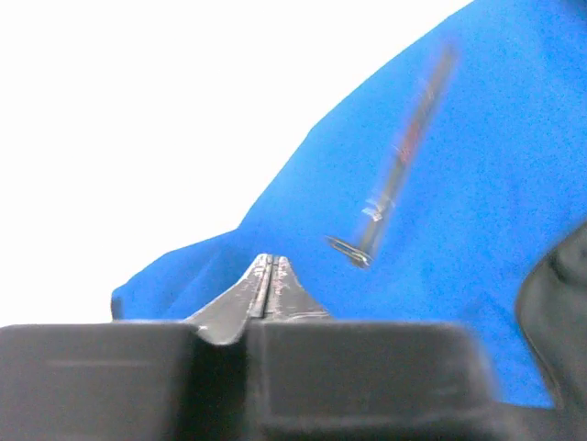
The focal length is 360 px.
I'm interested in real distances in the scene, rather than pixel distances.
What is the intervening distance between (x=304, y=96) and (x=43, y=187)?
229 millimetres

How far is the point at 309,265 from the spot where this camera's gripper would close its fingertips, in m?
0.121

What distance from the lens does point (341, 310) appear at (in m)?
0.267

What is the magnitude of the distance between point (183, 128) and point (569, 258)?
32.2 cm

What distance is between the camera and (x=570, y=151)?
26.1 cm

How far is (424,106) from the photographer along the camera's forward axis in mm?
257

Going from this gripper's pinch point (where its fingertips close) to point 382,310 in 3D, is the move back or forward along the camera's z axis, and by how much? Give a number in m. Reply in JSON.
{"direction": "forward", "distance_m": 0.114}

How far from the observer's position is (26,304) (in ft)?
1.013

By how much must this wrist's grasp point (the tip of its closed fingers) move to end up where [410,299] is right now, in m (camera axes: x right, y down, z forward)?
(0.095, 0.038, 0.111)

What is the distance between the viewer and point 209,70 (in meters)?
0.285

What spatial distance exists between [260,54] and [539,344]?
322mm

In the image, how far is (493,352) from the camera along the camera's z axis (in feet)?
0.912

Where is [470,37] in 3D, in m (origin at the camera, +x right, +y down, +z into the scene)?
(0.132, -0.134, 0.255)

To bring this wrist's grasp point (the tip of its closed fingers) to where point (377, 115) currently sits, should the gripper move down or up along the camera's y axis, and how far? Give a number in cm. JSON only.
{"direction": "up", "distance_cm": 9.5}

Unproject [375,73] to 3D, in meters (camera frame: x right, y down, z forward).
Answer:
(0.065, -0.110, 0.262)

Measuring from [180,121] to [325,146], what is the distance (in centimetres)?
12.0

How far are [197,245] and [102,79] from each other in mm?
154

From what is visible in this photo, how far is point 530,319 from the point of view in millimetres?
286

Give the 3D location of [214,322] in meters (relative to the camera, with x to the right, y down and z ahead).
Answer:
(-0.016, 0.022, 0.079)

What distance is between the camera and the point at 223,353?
0.044m

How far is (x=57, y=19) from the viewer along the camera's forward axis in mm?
284

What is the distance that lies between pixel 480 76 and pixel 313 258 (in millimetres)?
177
